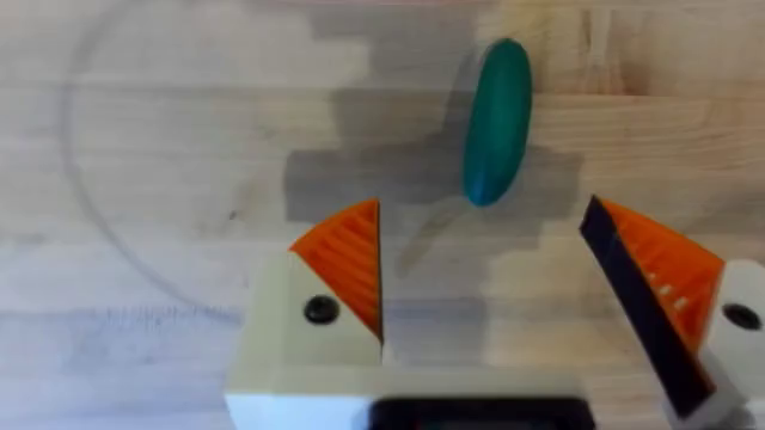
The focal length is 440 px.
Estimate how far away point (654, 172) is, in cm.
27.8
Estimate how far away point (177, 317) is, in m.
0.279
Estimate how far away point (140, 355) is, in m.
0.284
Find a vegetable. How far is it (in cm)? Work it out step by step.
Pixel: (499, 120)
Edges: (482, 206), (515, 40)
Span in pixels = √((515 − 482)² + (206 − 40)²) = 169 px
Real span ≈ 9.1 cm
Distance from the camera = focal length × real span ÷ span in pixels = 440 × 9.1 ÷ 169 = 23.7 cm
